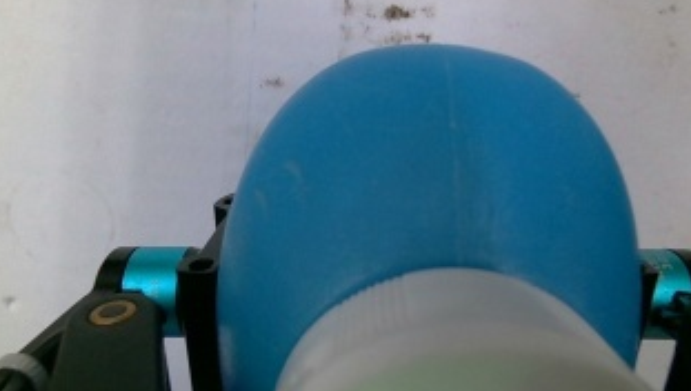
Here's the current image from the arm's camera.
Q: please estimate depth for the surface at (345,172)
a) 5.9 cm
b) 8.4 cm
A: b) 8.4 cm
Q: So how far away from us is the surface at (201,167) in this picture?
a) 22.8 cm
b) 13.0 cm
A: a) 22.8 cm
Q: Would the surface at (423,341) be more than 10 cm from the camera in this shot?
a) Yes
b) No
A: b) No
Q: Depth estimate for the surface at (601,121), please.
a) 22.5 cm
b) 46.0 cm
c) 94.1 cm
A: a) 22.5 cm
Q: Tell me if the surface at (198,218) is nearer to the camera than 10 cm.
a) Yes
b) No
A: b) No
